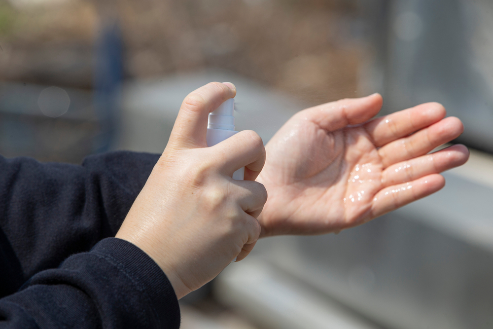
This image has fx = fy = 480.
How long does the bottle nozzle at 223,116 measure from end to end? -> Around 2.6 cm.
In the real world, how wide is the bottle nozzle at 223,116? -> Around 1.8 cm.
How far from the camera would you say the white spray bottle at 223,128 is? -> Around 35.9 cm.
